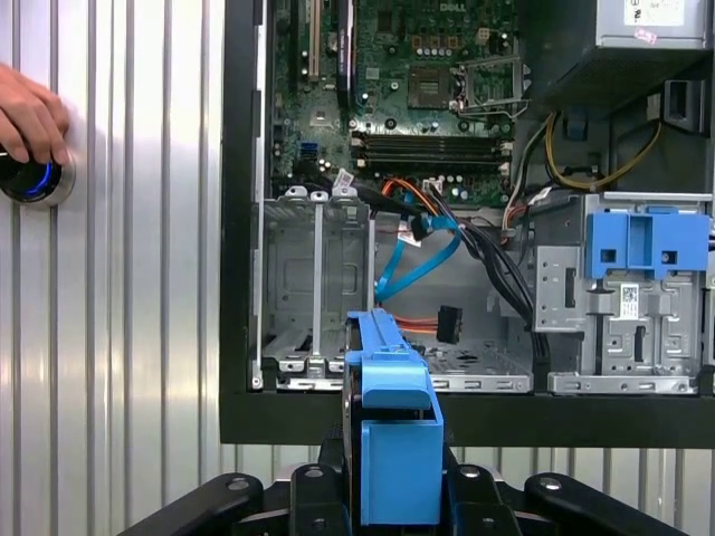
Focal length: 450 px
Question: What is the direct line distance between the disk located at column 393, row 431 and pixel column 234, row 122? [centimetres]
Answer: 24.7 centimetres.

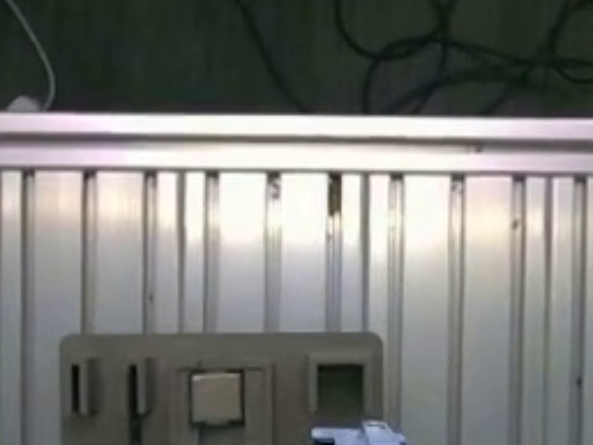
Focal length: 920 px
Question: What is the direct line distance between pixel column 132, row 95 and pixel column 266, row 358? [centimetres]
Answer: 96.7 centimetres.

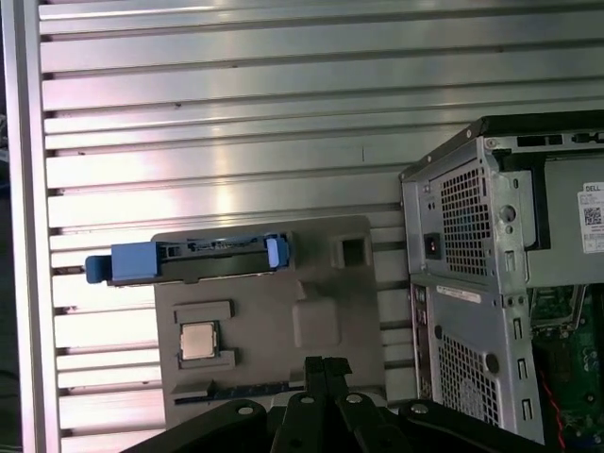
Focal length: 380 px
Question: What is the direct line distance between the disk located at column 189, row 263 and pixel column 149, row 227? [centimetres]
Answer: 17.9 centimetres.

